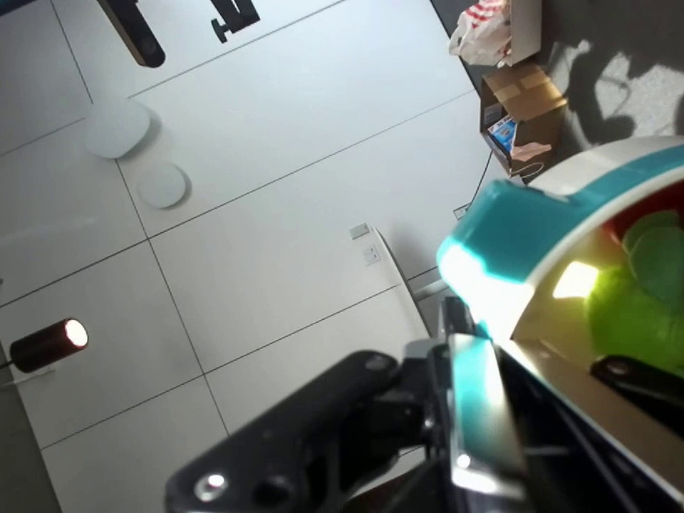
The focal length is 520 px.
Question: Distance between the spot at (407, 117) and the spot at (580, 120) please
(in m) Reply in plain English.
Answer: About 1.3 meters, straight-line.

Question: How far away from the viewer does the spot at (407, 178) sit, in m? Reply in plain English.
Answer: About 3.4 meters.

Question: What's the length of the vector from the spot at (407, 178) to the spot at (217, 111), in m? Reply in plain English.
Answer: About 1.3 meters apart.

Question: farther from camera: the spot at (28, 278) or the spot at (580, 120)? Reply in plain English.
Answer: The spot at (28, 278), by depth.

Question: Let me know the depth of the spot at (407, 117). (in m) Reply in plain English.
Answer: It's roughly 3.4 meters from the lens.

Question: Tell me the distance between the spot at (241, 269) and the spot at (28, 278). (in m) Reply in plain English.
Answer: I'd say 1.4 meters.

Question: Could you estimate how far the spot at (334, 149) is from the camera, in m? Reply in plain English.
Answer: Maybe 3.4 meters.

